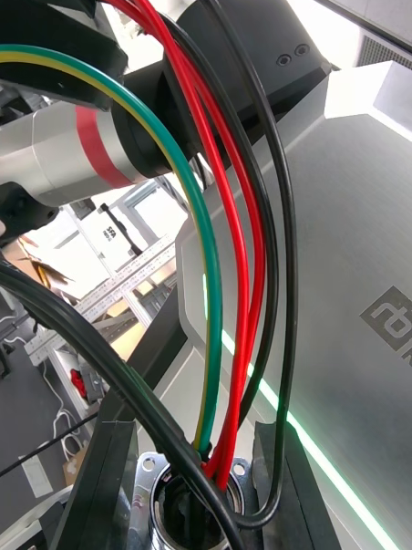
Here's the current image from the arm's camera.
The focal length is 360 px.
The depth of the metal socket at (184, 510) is 0.08m.
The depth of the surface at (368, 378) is 0.13m.
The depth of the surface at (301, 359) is 0.14m.
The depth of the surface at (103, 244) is 3.43m.
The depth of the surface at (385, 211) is 0.13m.
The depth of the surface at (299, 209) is 0.15m.
